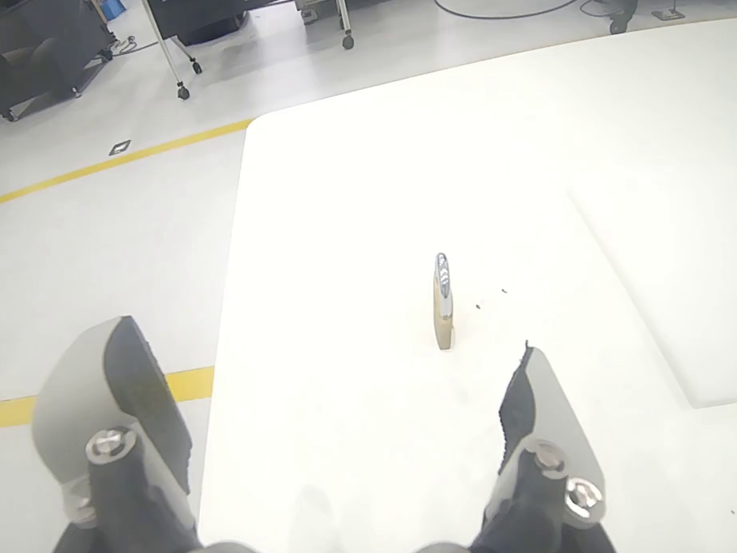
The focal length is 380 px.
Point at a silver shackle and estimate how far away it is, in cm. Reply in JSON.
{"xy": [441, 305], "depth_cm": 23.2}
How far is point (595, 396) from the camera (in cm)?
22.5
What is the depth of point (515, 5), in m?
2.222
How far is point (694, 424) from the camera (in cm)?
20.4
